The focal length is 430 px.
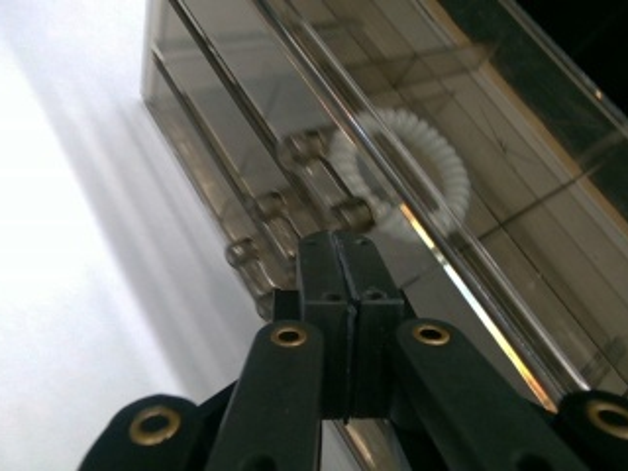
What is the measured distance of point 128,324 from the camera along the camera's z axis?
0.165 m

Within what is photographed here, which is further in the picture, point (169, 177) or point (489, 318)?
point (169, 177)

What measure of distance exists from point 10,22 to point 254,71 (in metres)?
0.161

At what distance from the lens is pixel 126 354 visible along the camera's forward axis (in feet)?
0.523

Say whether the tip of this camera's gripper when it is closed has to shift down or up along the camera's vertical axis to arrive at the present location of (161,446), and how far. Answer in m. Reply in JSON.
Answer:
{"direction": "down", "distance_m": 0.019}

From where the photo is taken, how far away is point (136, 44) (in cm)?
23.4

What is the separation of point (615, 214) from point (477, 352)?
168mm

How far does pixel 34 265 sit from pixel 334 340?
0.141 m

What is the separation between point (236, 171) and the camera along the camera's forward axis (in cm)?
16.8

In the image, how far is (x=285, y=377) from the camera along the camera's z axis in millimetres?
61

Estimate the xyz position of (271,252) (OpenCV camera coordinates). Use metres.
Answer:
(-0.016, 0.006, 0.164)

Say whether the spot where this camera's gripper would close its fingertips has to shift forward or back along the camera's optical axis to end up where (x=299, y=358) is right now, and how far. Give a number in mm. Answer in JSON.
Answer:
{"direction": "back", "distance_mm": 47}

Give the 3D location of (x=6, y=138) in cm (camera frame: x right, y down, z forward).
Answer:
(-13.5, -4.3, 18.0)

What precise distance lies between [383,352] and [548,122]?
170mm

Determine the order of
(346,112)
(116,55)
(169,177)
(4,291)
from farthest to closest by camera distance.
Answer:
1. (116,55)
2. (169,177)
3. (4,291)
4. (346,112)

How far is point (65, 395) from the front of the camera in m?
0.146

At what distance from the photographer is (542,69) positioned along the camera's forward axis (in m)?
0.192

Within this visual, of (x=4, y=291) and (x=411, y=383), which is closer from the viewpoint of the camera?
(x=411, y=383)

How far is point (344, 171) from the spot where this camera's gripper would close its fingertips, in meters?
0.024

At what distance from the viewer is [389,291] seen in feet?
0.261

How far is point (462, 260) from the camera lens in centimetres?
10.2

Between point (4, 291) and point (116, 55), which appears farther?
point (116, 55)

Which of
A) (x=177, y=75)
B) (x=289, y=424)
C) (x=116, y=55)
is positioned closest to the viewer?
(x=289, y=424)

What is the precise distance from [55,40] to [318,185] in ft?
0.617

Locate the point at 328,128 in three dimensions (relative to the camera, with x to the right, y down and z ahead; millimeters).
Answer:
(4, -30, 122)

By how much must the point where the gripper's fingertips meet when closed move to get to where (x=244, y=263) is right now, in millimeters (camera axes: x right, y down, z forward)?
(-33, 5, 62)

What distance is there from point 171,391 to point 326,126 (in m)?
0.113
